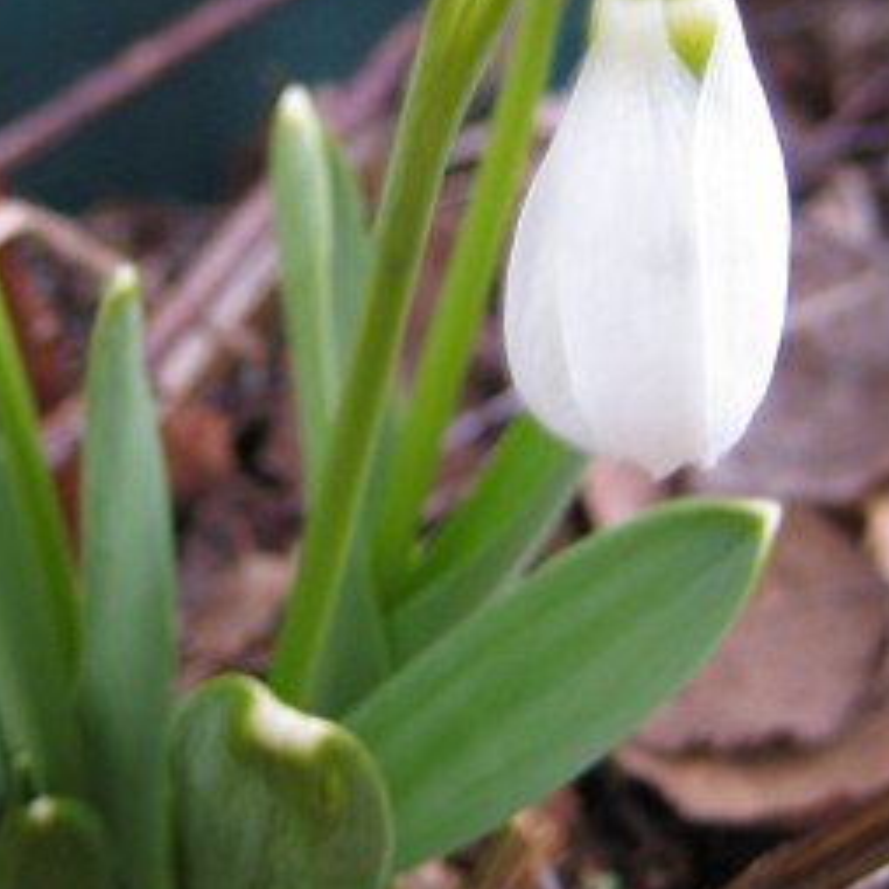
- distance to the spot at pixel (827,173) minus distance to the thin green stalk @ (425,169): 140 mm
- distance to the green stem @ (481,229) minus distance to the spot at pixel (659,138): 33 mm
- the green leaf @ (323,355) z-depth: 210 mm
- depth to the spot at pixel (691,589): 190 mm
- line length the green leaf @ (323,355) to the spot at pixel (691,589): 33 mm
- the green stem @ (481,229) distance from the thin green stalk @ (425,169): 26 mm
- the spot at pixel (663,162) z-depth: 165 mm
